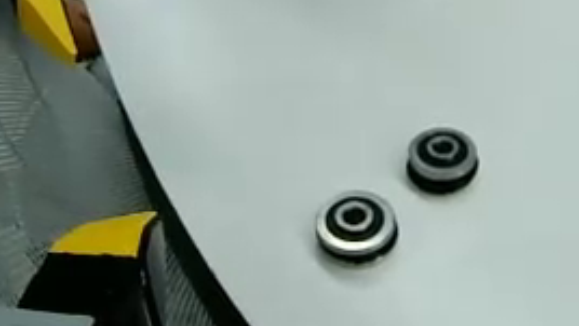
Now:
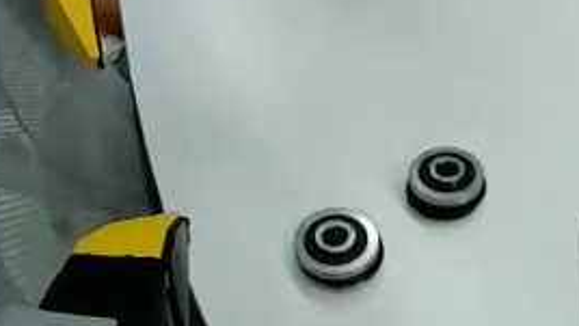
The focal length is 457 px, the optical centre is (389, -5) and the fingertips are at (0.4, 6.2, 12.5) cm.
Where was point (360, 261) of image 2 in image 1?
[378, 238]
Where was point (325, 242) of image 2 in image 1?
[345, 222]
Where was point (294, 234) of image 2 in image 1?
[315, 215]
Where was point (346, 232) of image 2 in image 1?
[364, 212]
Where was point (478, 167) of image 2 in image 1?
[470, 144]
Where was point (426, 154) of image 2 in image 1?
[423, 135]
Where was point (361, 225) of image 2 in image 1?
[377, 205]
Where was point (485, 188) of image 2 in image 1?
[477, 162]
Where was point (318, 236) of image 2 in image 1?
[339, 216]
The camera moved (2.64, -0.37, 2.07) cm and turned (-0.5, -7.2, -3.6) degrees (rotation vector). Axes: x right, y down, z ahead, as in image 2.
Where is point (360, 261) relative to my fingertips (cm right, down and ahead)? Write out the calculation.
Same point in image 1: (378, 238)
Lens distortion: noticeable, but triangulation still works here
Corrected for the turn = (378, 238) rotated by (0.5, 7.2, 3.6) degrees = (420, 234)
Shift in x = 420 - 360 = 60 px
Pixels from centre = 420 - 389 = 31 px
Depth = (focal length * move right - pixels from centre * move ahead) / shift = (457 * 2.64 - 31 * 2.07) / 60 = (1206.48 - 64.17) / 60 = 1142.31 / 60 = 19.0 cm
Right of the camera: about -1.4 cm
Down from the camera: about 12.7 cm
Offset = (right, down, depth) - fingertips = (-1.4, 12.7, 19.0) - (0.4, 6.2, 12.5) = (-1.8, 6.5, 6.5) cm
Would closing now pinch that exact spot? no
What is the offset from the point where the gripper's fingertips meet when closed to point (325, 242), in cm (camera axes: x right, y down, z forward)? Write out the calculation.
Same point in image 1: (345, 222)
Lens distortion: noticeable, but triangulation still works here
Corrected for the turn = (345, 222) rotated by (0.5, 7.2, 3.6) degrees = (389, 214)
Shift in x = 389 - 325 = 64 px
Pixels from centre = 389 - 389 = 0 px
Depth = (focal length * move right - pixels from centre * move ahead) / shift = (457 * 2.64 - 0 * 2.07) / 64 = (1206.48 - 0) / 64 = 1206.48 / 64 = 18.9 cm
Right of the camera: about -3.0 cm
Down from the camera: about 11.5 cm
Offset = (right, down, depth) - fingertips = (-3.0, 11.5, 18.9) - (0.4, 6.2, 12.5) = (-3.4, 5.3, 6.4) cm
Would closing now pinch that exact spot? no
